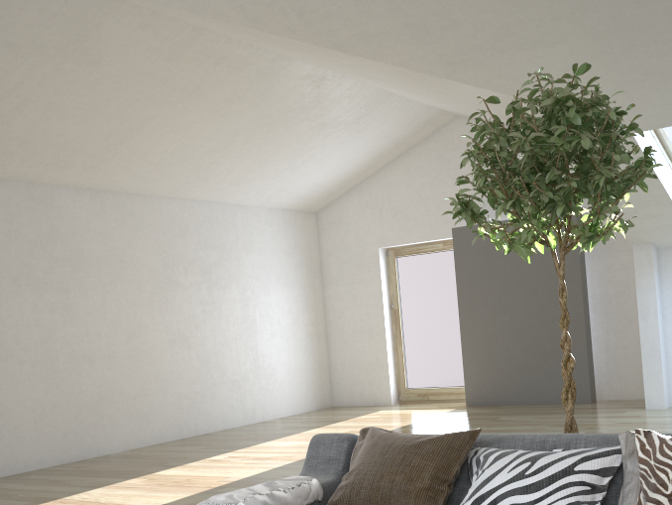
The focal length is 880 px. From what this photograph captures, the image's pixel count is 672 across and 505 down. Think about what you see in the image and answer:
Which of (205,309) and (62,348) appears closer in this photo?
(62,348)

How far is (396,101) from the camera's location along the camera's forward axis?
10.3m

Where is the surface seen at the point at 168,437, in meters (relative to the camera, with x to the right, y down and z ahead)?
(-1.88, 2.06, 9.76)

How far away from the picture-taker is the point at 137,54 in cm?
752

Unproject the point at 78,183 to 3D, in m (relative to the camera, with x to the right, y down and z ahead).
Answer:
(-2.61, -0.69, 9.12)

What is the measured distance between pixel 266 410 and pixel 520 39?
6403 mm

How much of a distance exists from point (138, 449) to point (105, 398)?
2.16ft

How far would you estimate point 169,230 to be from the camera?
33.5 ft

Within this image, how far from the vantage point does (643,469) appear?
2430mm

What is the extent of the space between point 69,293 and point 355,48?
409cm

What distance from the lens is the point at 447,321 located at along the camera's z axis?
11.7 meters

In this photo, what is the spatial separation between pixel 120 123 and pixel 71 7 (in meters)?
1.82

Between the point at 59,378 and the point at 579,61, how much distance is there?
5.65m

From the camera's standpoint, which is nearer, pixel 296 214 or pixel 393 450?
pixel 393 450

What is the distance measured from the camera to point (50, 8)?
660 centimetres

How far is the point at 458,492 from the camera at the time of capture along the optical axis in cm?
301

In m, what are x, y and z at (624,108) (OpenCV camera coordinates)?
(2.25, -1.11, 6.92)

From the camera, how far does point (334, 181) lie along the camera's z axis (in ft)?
38.7

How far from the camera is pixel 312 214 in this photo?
12.6 meters

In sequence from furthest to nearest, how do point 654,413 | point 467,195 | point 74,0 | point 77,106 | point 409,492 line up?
point 654,413
point 77,106
point 74,0
point 467,195
point 409,492

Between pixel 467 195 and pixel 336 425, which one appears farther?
pixel 336 425

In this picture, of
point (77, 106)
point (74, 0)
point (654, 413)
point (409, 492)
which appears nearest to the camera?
point (409, 492)

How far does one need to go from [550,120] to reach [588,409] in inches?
271
